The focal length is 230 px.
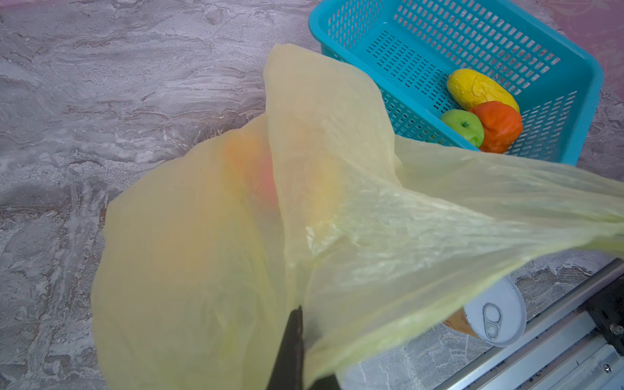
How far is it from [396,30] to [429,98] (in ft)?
0.475

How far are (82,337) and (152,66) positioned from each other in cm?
35.2

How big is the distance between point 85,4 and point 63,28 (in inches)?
2.14

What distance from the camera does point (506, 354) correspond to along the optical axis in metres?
0.318

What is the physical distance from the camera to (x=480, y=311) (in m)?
0.265

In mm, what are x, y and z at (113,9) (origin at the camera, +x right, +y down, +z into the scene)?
(-336, -292, 371)

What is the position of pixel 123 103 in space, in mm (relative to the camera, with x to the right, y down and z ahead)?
(-279, -127, 330)

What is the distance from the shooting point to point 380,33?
1.436 ft

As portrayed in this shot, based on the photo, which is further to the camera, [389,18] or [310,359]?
[389,18]

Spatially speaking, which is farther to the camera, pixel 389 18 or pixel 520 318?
pixel 389 18

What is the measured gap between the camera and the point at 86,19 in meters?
0.359

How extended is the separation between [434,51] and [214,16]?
1.319ft

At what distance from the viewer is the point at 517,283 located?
1.134 ft

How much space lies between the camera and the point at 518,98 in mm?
404

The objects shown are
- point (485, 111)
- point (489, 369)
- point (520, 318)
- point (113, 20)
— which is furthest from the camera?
point (113, 20)

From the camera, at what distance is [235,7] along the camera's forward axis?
408mm

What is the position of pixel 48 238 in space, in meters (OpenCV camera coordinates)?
(-0.321, 0.050, 0.270)

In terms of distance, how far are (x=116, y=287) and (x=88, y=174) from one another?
15.1cm

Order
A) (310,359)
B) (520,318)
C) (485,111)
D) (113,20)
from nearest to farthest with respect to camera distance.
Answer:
(310,359) < (520,318) < (485,111) < (113,20)

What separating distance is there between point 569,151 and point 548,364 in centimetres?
26.0

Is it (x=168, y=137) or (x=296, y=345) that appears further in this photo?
(x=168, y=137)

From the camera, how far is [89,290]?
0.866 ft

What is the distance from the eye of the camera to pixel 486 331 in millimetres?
260
